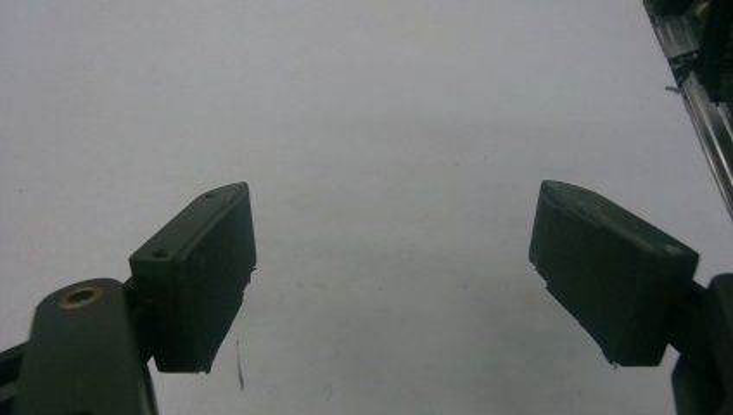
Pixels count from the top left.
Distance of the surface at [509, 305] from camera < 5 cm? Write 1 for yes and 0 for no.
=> 0
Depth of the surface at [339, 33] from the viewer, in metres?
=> 0.196 m
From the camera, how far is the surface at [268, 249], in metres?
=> 0.142 m
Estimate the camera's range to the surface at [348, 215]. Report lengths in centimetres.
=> 14.6 cm
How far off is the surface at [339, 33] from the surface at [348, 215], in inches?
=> 4.2 in
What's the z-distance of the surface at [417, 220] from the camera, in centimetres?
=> 14.2 cm
